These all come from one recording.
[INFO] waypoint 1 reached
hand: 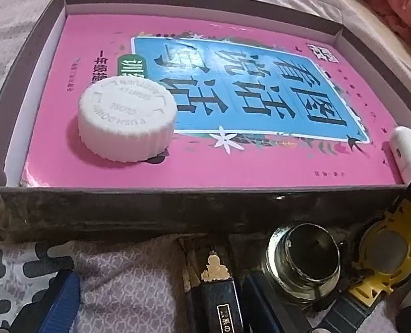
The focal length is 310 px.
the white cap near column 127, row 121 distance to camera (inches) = 5
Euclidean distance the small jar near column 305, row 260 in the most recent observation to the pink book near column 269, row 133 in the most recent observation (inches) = 3
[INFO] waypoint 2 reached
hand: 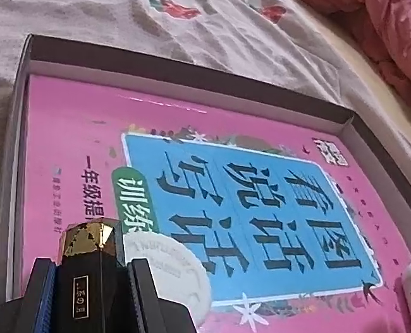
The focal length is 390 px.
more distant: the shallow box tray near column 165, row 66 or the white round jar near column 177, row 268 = shallow box tray
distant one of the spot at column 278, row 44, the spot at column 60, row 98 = spot at column 278, row 44
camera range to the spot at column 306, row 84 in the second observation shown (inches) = 17
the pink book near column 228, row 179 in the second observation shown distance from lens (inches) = 10
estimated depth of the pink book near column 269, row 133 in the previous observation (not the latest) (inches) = 7
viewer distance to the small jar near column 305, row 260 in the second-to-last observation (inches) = 4
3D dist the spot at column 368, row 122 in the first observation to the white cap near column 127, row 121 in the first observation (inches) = 8
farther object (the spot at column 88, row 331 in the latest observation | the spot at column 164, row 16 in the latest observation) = spot at column 164, row 16 in the latest observation
